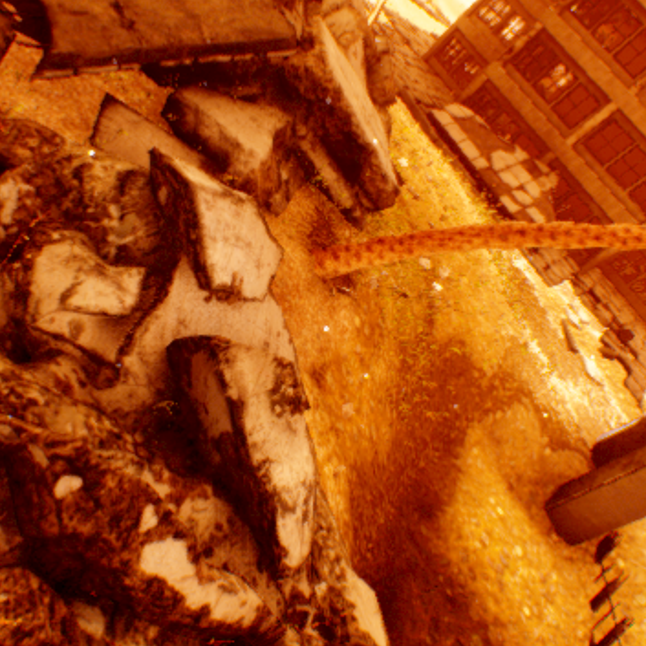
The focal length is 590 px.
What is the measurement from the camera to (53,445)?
3367mm

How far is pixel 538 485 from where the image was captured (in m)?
16.9

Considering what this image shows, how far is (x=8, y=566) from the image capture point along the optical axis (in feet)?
11.3

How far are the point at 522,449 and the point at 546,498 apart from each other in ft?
4.52

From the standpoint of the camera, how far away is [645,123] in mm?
24712

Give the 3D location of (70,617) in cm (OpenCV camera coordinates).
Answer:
(-151, 174, 352)

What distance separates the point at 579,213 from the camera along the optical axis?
1526 inches

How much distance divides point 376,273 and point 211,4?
5.15 meters

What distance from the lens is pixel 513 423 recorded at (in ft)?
54.7

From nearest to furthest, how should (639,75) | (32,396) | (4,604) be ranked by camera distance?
(4,604) → (32,396) → (639,75)

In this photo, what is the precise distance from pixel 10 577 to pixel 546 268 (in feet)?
78.6

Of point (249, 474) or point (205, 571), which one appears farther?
point (249, 474)

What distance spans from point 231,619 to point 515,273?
19.2m

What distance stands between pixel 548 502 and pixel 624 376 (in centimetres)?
927

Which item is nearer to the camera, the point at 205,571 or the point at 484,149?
the point at 205,571

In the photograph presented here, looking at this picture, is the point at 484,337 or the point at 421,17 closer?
the point at 484,337

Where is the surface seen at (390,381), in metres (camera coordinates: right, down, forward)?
(1.27, 1.09, 11.53)

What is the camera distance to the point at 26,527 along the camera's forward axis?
3.61m

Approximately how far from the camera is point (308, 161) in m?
10.0

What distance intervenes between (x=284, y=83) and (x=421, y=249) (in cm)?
376

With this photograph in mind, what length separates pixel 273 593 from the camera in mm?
5127

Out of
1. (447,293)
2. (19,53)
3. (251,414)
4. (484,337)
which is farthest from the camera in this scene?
(484,337)

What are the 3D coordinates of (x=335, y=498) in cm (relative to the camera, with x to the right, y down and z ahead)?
(14, 235, 817)
